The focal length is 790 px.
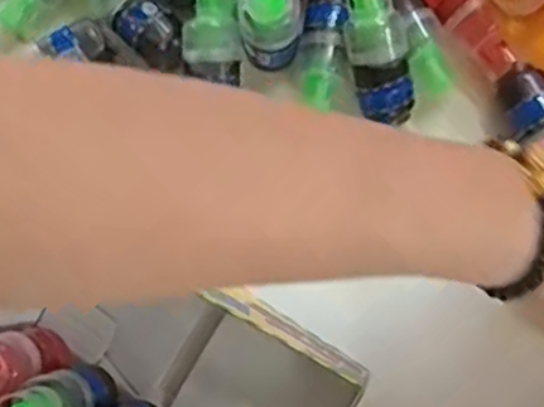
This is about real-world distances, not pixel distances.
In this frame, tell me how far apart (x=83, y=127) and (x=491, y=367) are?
0.265 meters

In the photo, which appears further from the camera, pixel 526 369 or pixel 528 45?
pixel 528 45

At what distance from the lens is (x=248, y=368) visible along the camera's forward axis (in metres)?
0.386

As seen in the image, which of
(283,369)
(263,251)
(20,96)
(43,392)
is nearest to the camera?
(20,96)

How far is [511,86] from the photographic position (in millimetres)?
421

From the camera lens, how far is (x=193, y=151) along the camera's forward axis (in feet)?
0.835

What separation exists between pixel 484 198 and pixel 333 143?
0.059m

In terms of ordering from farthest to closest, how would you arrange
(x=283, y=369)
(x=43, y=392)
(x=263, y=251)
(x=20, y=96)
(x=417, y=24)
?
1. (x=417, y=24)
2. (x=283, y=369)
3. (x=43, y=392)
4. (x=263, y=251)
5. (x=20, y=96)

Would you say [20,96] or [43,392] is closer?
[20,96]

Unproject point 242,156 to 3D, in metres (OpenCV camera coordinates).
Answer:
(-0.010, -0.015, 0.262)

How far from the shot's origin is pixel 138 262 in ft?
0.856

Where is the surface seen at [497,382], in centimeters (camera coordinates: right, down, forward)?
(11.7, 9.3, 40.4)

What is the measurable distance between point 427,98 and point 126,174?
0.237m

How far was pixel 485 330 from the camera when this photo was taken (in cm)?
40.7

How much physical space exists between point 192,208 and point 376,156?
0.224 feet

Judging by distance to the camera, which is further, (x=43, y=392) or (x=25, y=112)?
(x=43, y=392)

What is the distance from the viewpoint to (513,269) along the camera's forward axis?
0.945ft

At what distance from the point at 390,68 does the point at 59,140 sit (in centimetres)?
22.3

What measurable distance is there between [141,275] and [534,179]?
14.6 centimetres

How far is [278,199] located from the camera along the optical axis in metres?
0.271

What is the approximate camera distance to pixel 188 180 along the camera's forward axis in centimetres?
25.6

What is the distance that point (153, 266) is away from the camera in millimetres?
264

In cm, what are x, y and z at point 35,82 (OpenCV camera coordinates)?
(-6.6, -3.4, 22.3)
